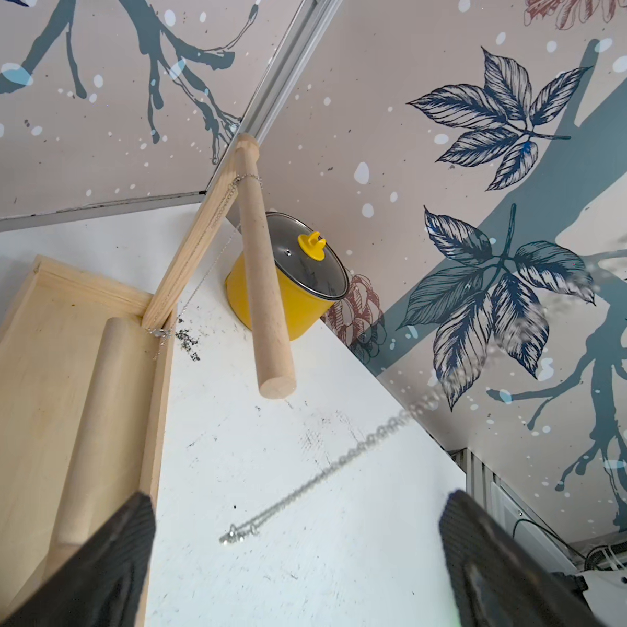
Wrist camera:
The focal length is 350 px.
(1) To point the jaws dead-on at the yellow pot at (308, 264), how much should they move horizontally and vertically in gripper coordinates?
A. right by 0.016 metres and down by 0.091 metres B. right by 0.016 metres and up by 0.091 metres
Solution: A
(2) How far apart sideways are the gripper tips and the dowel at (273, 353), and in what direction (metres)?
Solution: left by 0.011 metres
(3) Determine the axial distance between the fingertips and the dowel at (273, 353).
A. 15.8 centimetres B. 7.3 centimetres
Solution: B
